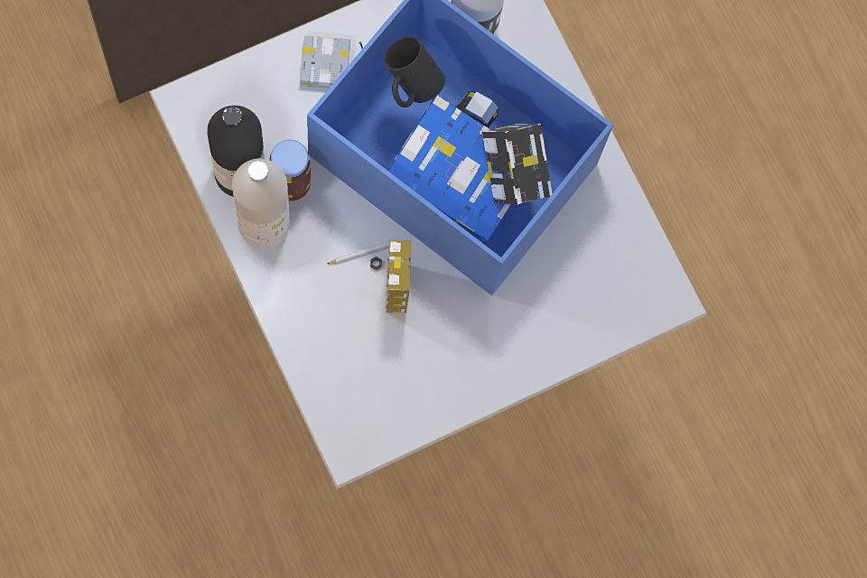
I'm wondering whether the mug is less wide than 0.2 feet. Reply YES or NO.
NO
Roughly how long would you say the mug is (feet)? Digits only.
0.4
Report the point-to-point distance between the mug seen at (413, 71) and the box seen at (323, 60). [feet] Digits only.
0.9
